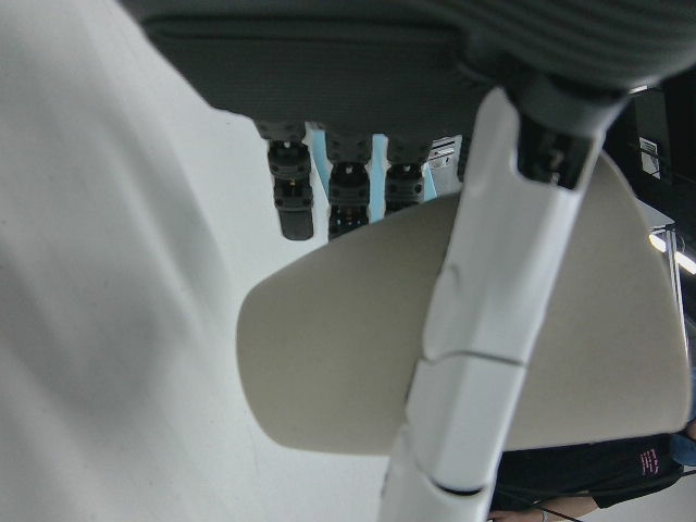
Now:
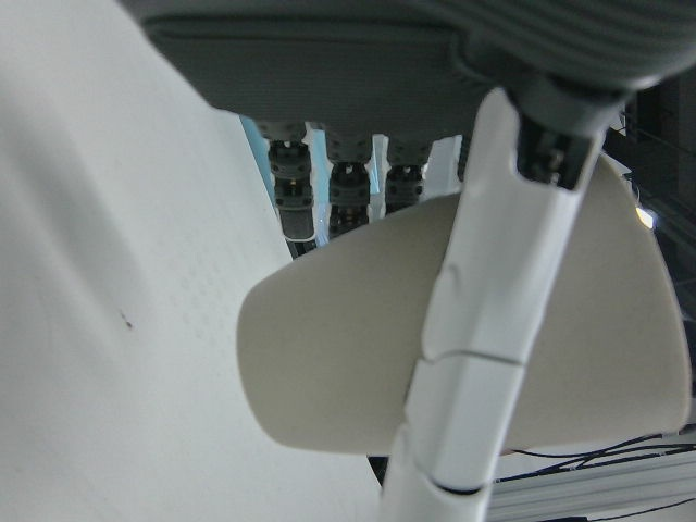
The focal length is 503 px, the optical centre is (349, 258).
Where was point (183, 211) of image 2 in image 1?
hidden
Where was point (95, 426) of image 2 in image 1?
out of view
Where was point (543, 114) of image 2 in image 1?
on the gripper
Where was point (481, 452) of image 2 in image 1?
moved
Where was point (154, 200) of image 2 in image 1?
hidden
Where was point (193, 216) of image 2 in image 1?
hidden
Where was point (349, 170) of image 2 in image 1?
on the gripper
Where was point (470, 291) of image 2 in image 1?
moved
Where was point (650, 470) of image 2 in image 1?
out of view
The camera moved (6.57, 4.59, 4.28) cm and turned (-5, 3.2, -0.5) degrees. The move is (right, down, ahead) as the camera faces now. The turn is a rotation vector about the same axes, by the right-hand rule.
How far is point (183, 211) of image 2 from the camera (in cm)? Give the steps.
Match in image 1: hidden, so can't triangulate
Depth ≈ 35.6 cm
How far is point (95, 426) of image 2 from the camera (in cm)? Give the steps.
Match in image 1: out of view, so can't triangulate
Depth ≈ 22.9 cm
